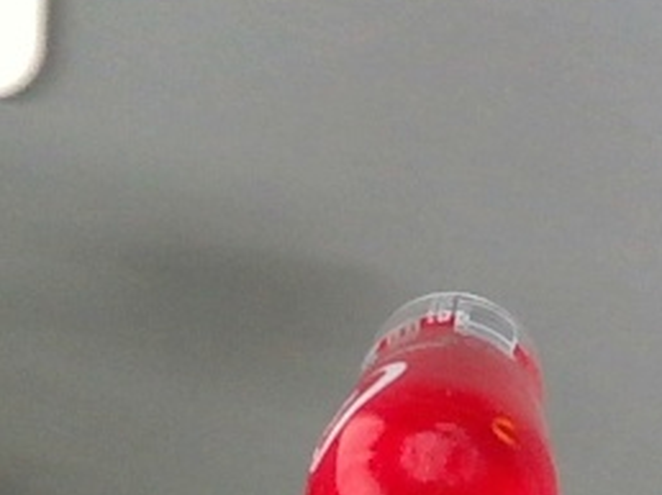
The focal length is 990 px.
the surface at [424, 427] camera range = 16.8 centimeters
bottle position in the image = [427, 480]
